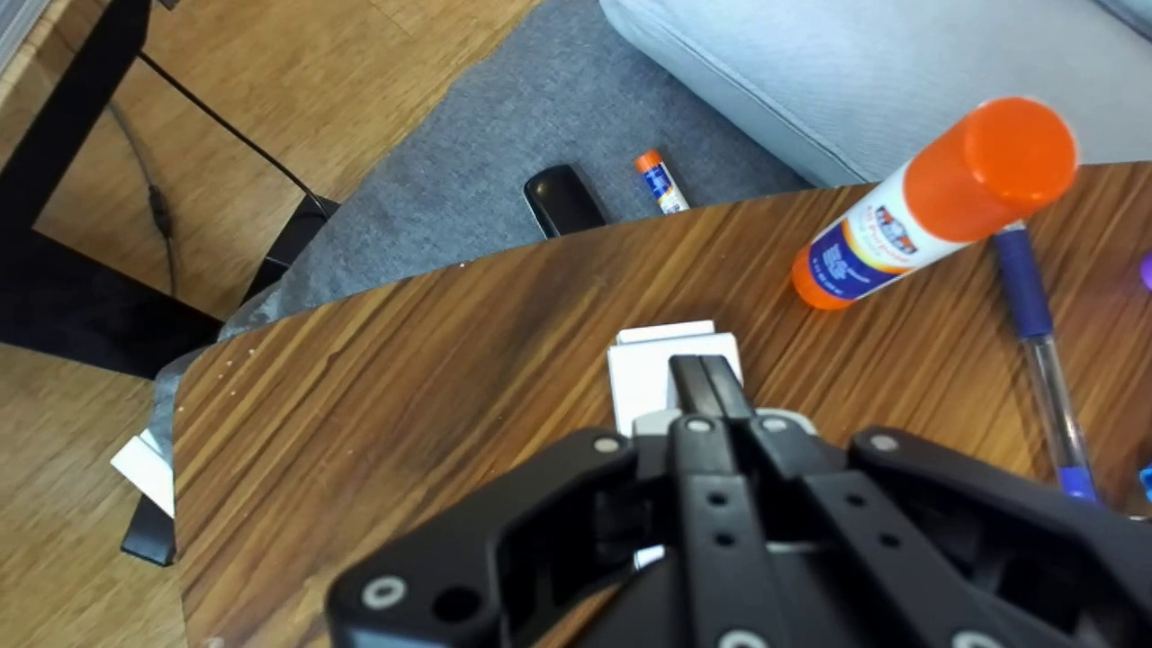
(1) If I'm looking through this camera, how far away is the glue stick at column 994, row 172?
Solution: ~5.6 inches
(2) What's the depth of the blue pen in this frame?
Solution: ~9.5 inches
(3) Would the glue stick at column 994, row 172 make it through a 2 inches-wide passage? (yes/no)
Solution: yes
(4) Tell me the distance between the blue pen at column 1013, row 246 and the glue stick at column 994, row 172.
Solution: ~4.7 inches
